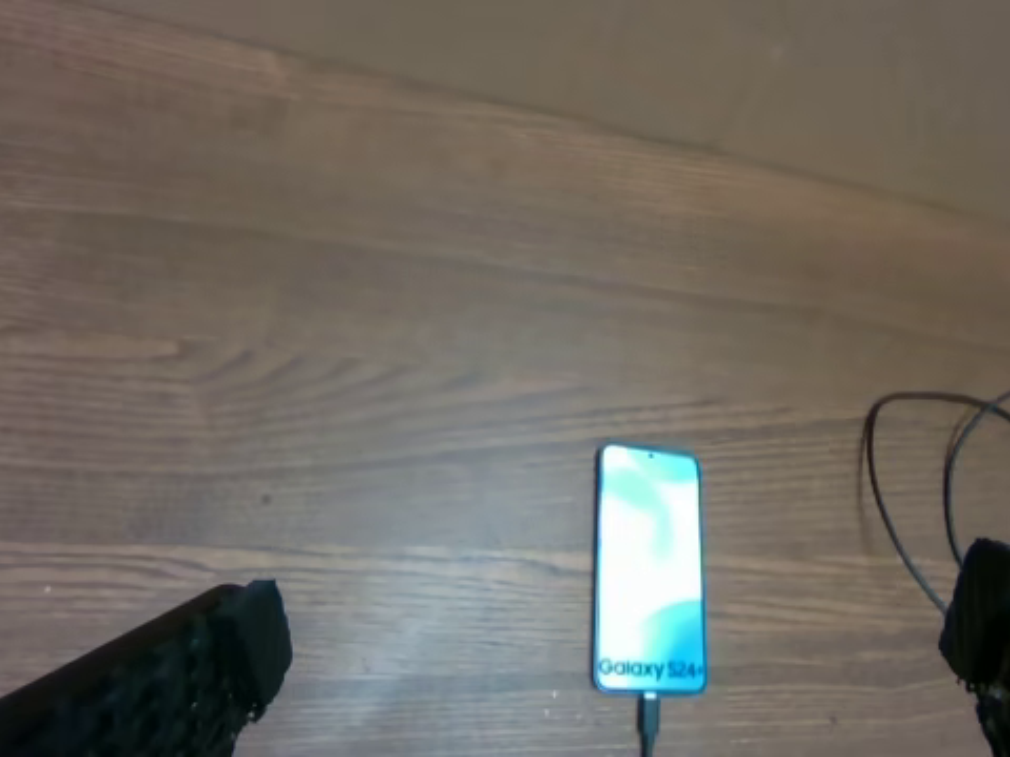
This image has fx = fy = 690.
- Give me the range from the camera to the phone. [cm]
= 44.5
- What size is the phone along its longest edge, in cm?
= 15.5
